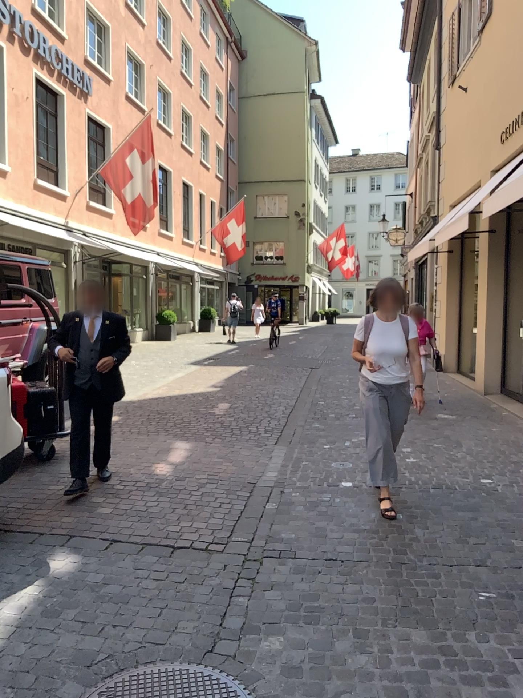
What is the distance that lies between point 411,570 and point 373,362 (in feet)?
5.18

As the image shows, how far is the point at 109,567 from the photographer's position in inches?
131

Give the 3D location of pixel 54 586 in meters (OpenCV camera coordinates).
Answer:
(-1.11, 1.27, 3.10)

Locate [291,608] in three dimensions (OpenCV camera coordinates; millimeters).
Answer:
(146, 1319, 2949)

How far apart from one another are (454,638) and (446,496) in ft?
6.31

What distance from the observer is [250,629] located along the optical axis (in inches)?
109

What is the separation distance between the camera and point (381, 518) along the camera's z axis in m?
4.11

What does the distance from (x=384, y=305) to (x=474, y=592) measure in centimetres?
207

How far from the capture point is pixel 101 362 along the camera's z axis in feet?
15.1

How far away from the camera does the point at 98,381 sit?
15.3ft

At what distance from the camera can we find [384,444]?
14.7ft

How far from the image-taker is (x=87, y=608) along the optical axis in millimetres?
2896

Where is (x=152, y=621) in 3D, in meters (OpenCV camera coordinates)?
(-0.53, 1.32, 2.80)

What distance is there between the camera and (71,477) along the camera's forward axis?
15.1ft

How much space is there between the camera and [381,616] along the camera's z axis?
285cm

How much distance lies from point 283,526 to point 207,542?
573 mm
